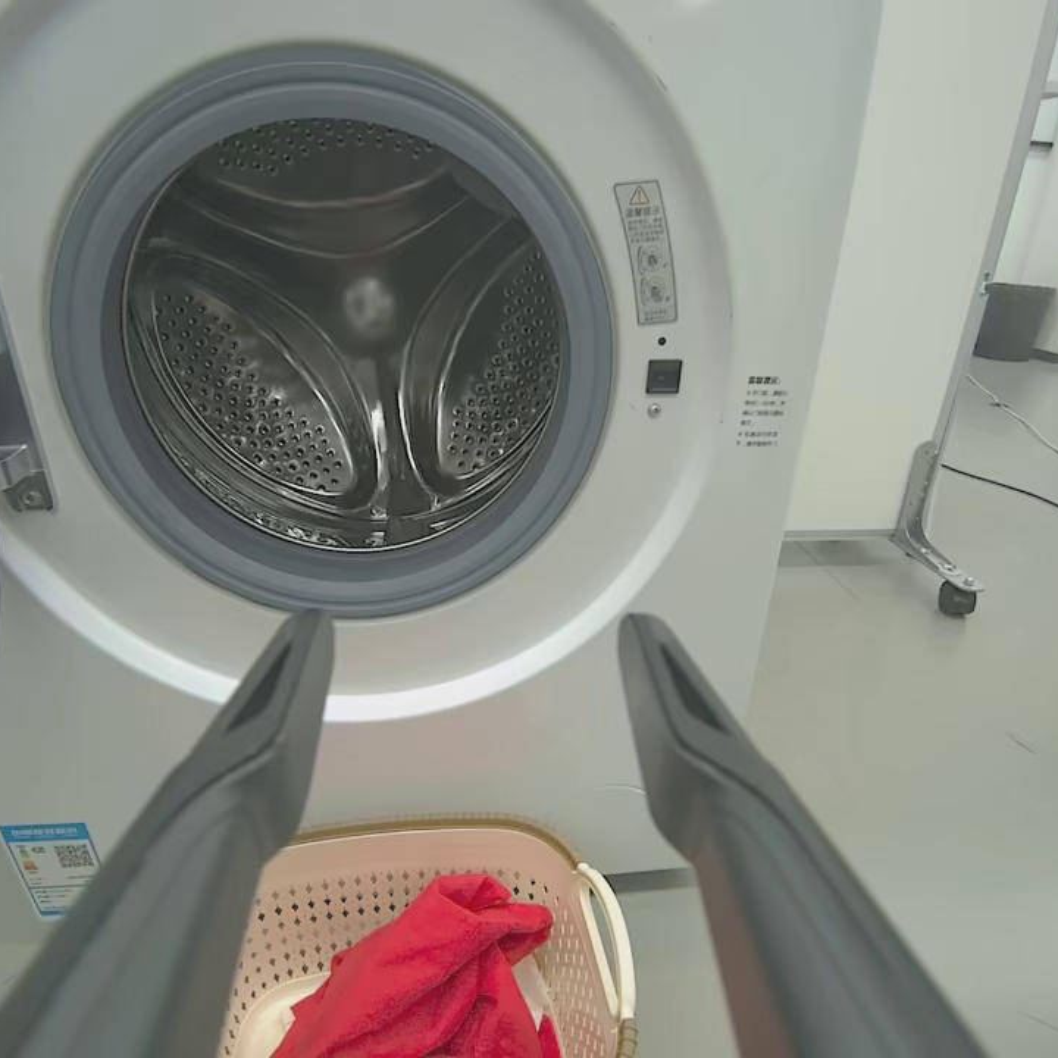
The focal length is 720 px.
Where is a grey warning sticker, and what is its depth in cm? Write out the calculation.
Location: (641, 200)
Endpoints: (636, 182), (662, 324)
Apparent size = √((662 - 636)² + (324 - 182)²) = 144 px
Actual size ≈ 7.2 cm
Distance = focal length × actual size / apparent size = 720 × 7.2 / 144 = 36.0 cm
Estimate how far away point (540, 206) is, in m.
0.360
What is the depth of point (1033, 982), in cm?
56.3
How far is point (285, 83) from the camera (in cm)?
35.1
